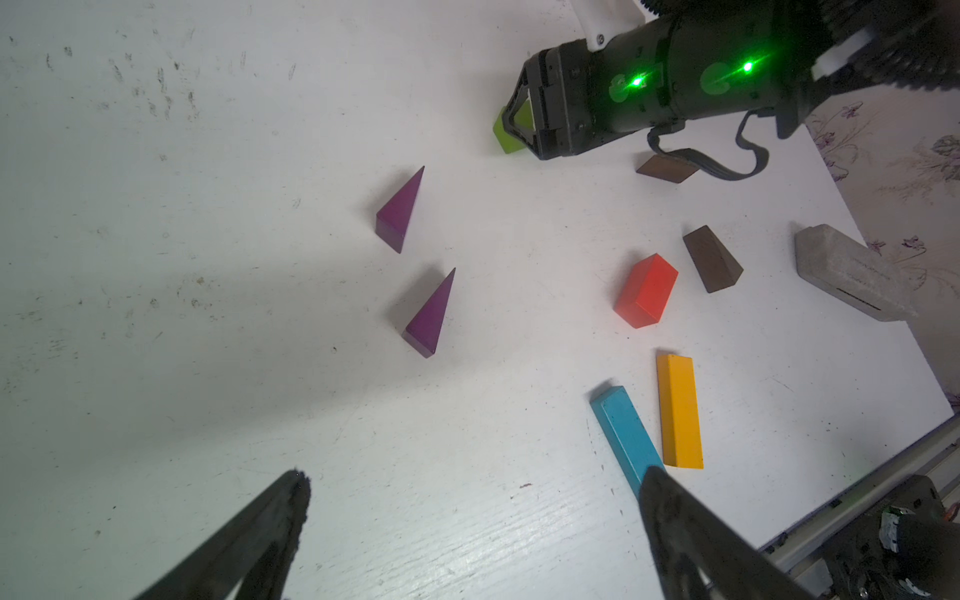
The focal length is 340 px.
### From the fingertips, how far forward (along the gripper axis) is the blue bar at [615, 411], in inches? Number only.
5.7

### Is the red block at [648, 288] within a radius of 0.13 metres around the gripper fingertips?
No.

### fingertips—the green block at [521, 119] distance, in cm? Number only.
27.2

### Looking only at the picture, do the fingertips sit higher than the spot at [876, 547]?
Yes.

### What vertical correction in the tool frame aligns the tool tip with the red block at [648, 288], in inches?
down 1.8

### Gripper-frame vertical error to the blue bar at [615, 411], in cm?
down 11.8

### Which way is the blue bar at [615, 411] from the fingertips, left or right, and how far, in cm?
right 11.7

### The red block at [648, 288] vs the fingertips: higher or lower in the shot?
Higher.

